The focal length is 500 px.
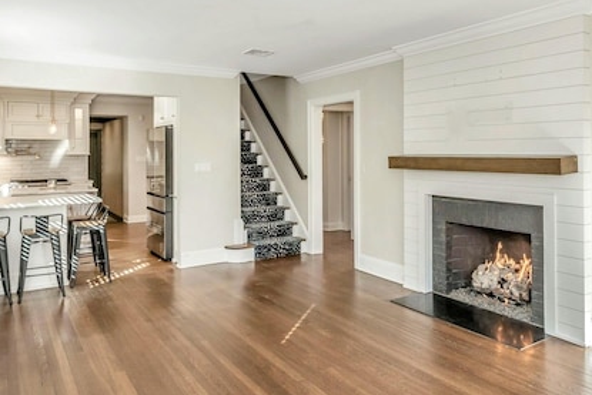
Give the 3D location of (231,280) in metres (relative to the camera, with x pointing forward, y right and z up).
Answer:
(5.63, -0.69, -0.89)

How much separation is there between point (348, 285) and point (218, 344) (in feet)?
6.06

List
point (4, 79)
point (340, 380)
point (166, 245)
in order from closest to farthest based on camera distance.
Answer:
point (340, 380) → point (4, 79) → point (166, 245)

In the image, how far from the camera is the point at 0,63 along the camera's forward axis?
16.9ft

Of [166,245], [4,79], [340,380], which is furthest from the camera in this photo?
[166,245]

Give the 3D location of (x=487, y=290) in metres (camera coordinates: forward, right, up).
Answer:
(4.66, 1.80, -0.87)

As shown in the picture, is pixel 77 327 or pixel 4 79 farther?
pixel 4 79

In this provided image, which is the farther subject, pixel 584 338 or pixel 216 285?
pixel 216 285

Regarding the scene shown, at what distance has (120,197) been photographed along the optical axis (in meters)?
10.9

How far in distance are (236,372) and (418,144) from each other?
2759mm

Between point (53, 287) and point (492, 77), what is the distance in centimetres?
484

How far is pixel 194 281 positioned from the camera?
560cm

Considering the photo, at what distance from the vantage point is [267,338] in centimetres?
386

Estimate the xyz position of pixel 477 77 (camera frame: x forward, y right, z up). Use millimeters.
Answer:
(4171, 1579, 1042)

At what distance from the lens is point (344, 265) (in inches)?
244

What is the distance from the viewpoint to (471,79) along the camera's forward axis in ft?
13.8

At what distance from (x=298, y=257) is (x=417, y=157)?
2.62m

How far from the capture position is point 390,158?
5.03m

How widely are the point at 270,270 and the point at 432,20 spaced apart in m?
3.45

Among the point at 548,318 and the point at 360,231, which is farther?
the point at 360,231

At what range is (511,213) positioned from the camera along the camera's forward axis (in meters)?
4.04

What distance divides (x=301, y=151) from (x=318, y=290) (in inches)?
96.3

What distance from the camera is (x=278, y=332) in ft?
13.0
